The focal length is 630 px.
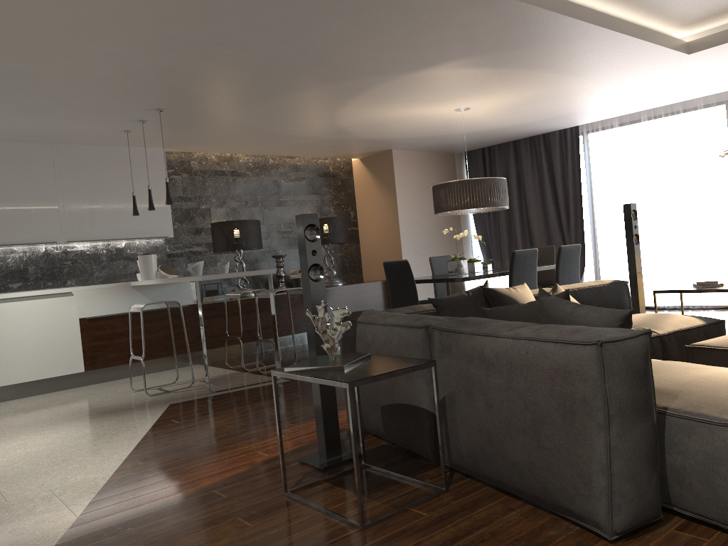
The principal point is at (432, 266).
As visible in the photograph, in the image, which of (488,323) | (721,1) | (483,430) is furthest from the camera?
(721,1)

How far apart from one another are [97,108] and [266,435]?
3.37m

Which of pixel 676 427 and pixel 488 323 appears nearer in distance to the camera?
pixel 676 427

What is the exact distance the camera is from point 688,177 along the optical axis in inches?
307

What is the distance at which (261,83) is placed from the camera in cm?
505

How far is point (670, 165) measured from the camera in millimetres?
7911

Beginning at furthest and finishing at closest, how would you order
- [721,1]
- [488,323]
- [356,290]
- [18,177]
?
[356,290] → [18,177] → [721,1] → [488,323]

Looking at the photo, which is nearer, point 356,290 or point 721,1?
point 721,1

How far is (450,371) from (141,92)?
149 inches

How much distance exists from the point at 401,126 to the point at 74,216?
3.64 metres

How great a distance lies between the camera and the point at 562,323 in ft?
8.50

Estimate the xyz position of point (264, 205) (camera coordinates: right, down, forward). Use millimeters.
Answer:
(-2267, -829, 8410)

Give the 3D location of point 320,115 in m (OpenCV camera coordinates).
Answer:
(-1.14, -1.53, 6.33)

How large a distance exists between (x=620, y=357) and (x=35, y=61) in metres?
4.14

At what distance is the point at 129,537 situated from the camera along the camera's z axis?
249 cm

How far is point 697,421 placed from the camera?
210 centimetres

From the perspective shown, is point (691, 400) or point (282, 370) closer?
point (691, 400)

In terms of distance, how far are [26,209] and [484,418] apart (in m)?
5.82

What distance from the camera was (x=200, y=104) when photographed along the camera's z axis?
551cm

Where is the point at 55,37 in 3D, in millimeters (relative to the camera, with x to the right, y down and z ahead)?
(-2246, -1368, 3728)

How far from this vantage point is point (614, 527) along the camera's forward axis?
2058 mm

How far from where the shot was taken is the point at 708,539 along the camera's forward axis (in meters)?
2.04

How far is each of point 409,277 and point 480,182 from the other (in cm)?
125
